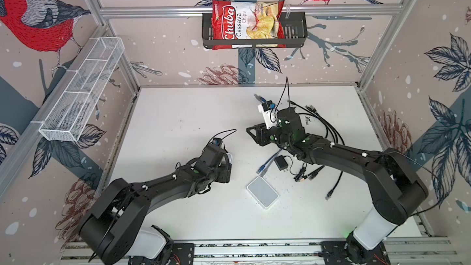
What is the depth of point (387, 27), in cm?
103.7
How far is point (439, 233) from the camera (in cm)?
81.5
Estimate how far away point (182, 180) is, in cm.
59.6
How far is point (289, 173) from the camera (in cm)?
92.4
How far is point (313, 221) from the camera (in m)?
0.835
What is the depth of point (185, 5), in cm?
98.4
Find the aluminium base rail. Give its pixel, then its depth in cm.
(440, 254), 75.8 cm
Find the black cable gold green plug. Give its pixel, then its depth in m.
(308, 107), 1.142 m
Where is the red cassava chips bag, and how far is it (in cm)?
(231, 19), 90.7 cm
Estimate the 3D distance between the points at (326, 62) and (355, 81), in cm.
22.7
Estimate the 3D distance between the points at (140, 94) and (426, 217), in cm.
132.8
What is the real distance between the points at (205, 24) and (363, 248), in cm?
90.5
